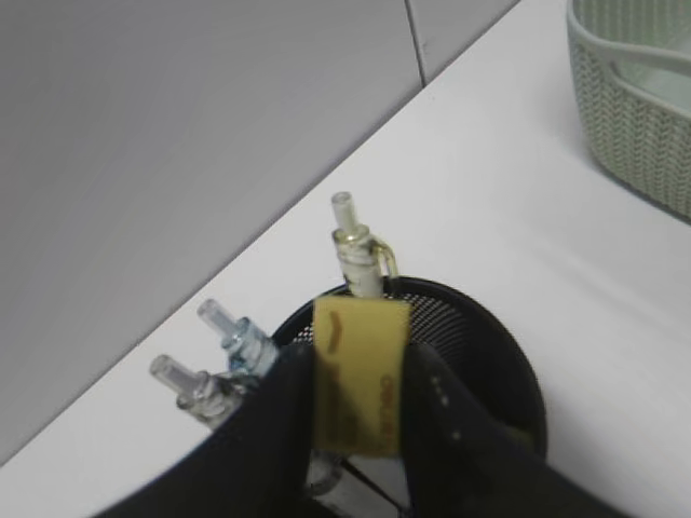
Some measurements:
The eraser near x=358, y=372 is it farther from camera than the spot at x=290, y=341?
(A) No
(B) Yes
(A) No
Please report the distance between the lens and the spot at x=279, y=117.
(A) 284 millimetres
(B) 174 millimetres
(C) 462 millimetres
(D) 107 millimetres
(A) 284 millimetres
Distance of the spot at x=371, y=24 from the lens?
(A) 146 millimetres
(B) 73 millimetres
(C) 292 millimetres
(C) 292 millimetres
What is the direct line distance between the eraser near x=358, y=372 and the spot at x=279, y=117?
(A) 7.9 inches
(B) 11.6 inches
(A) 7.9 inches
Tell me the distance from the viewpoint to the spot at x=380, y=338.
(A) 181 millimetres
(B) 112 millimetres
(B) 112 millimetres
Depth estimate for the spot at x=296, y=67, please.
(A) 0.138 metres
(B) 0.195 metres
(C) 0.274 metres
(C) 0.274 metres
